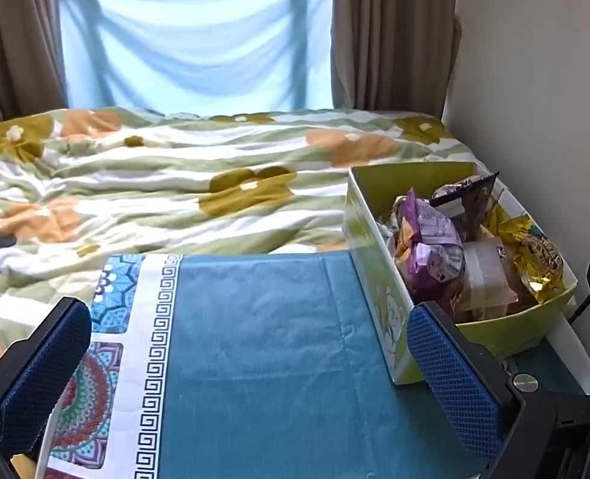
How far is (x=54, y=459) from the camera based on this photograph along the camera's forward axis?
1.008ft

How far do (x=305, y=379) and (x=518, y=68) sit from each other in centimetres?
125.2

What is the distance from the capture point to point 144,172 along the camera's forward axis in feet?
3.62

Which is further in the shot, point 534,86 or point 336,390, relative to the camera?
point 534,86

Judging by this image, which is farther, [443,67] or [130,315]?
[443,67]

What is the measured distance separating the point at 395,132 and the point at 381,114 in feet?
0.68

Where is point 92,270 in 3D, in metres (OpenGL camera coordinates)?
(-0.502, -0.088, -0.836)

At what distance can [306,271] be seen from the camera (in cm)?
60.0

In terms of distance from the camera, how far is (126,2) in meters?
1.20

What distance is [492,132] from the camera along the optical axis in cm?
127.8

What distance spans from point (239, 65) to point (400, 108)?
79.5 centimetres

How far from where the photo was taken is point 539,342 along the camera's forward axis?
45.9 cm

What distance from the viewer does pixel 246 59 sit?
1456mm

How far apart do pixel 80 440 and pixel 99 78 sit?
1.52 m

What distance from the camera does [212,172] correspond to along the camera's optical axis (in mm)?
1118

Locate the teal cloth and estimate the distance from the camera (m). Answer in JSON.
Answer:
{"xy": [262, 370], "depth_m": 0.459}

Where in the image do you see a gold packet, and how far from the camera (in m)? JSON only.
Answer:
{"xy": [533, 249], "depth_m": 0.399}

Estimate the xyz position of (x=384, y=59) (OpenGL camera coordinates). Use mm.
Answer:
(420, 791, -1505)

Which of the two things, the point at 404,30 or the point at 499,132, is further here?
the point at 404,30

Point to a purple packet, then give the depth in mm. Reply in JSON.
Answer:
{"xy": [429, 243], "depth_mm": 403}
